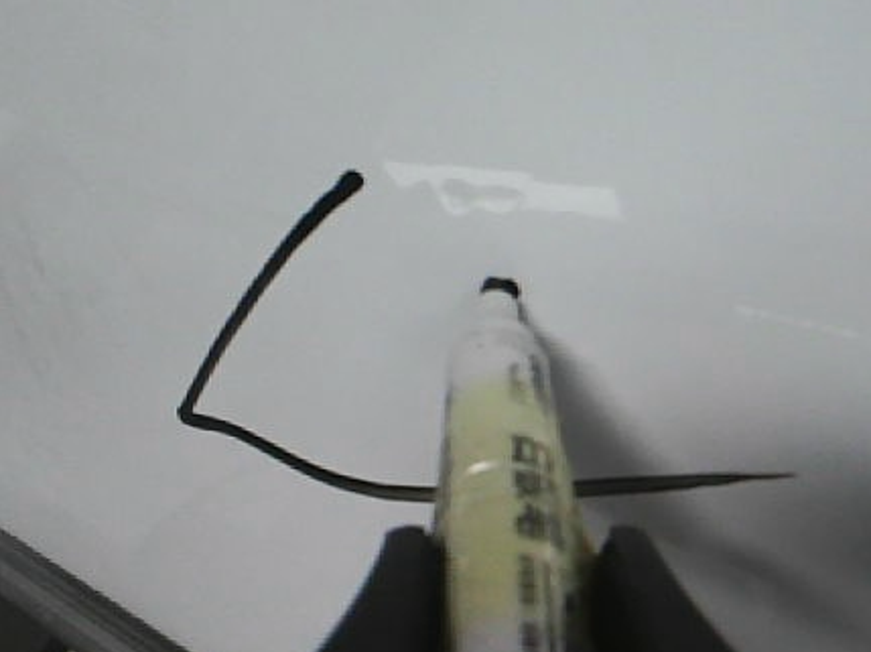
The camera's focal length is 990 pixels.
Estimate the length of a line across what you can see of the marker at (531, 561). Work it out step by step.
Real span ≈ 1.5 cm
Endpoints: (445, 561), (589, 561)
Span in the image = 589 − 445 = 144 px
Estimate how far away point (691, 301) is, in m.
0.150
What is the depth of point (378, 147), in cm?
17.8
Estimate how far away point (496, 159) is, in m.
0.164
